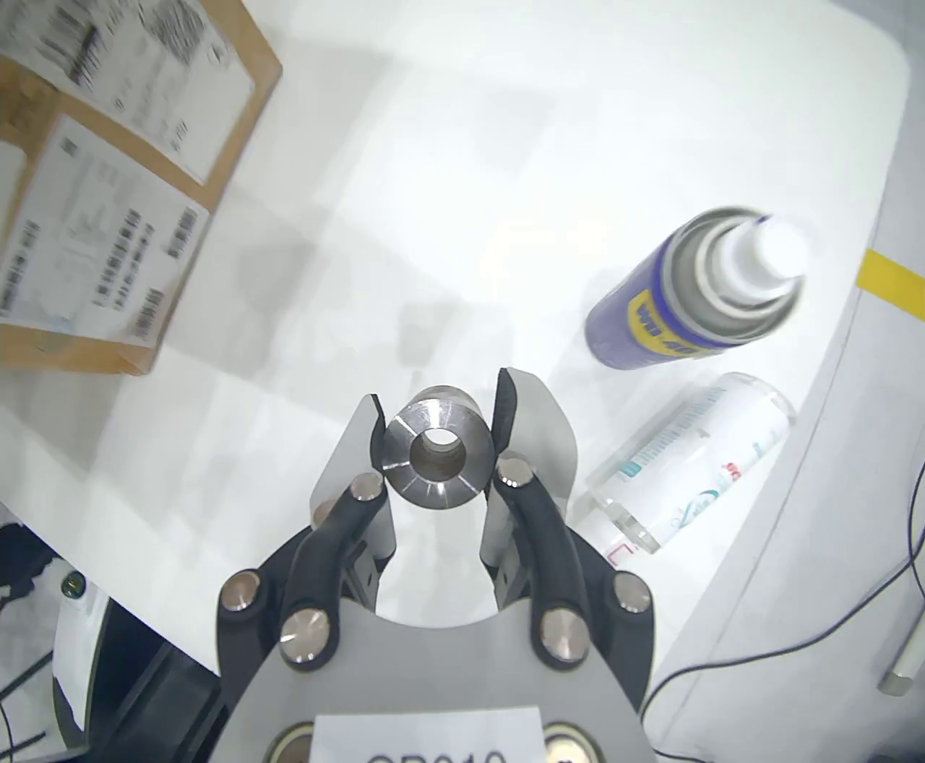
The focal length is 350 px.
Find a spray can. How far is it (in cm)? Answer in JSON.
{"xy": [724, 279], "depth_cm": 8.9}
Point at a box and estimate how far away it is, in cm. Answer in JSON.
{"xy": [130, 107], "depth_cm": 15.4}
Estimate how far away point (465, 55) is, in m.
0.211
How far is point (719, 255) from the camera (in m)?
0.090
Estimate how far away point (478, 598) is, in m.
0.206
